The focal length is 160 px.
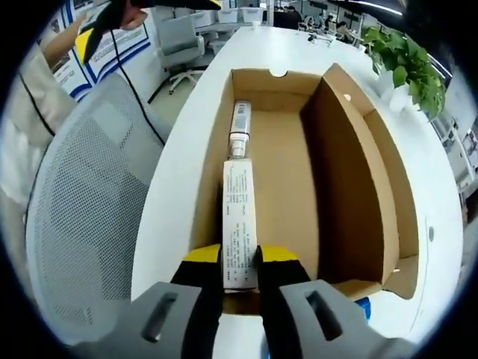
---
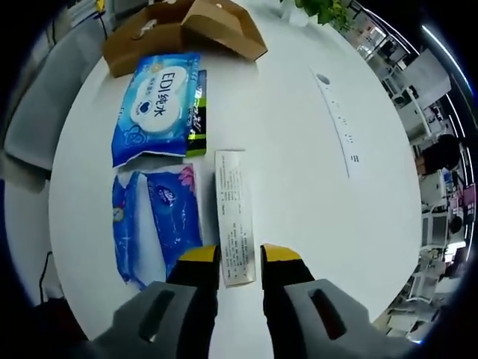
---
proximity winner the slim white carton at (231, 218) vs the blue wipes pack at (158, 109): The slim white carton.
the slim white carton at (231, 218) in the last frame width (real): 3 centimetres.
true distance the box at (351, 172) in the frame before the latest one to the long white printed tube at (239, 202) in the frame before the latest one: 13 centimetres.
